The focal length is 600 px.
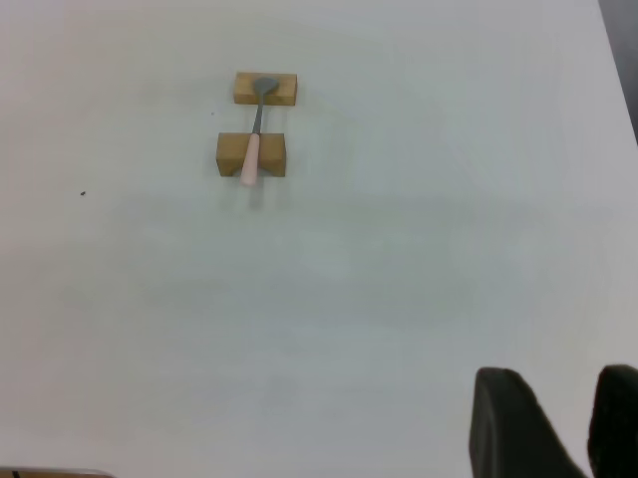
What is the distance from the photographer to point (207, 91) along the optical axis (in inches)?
24.80

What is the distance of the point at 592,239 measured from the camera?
1.797 feet

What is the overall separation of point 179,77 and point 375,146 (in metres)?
0.22

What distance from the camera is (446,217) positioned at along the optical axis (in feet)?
1.83

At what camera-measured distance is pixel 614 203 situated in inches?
22.33

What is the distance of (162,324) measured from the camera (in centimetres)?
50.3

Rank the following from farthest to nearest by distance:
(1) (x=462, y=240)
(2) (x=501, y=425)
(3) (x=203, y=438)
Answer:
(1) (x=462, y=240)
(3) (x=203, y=438)
(2) (x=501, y=425)

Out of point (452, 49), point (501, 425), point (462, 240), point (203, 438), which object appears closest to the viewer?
point (501, 425)

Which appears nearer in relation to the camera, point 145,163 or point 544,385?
point 544,385

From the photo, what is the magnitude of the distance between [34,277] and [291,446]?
0.861 ft

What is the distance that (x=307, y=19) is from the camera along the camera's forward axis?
2.244 feet

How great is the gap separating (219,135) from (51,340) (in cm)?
23.0

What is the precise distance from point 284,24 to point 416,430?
458 millimetres

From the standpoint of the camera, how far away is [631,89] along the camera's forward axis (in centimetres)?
87.4

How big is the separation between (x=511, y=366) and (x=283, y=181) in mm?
260

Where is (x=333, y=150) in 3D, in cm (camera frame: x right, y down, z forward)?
(2.0, -9.2, 59.4)

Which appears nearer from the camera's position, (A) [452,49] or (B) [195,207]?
(B) [195,207]

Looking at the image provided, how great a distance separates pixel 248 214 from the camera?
21.90 inches

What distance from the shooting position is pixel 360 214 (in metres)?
0.56

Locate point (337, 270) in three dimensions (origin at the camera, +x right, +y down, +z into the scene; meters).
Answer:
(0.021, 0.023, 0.529)

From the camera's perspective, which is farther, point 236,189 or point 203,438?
point 236,189

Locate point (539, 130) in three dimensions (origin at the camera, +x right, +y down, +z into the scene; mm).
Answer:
(226, -113, 609)

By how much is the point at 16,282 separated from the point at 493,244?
0.41 meters
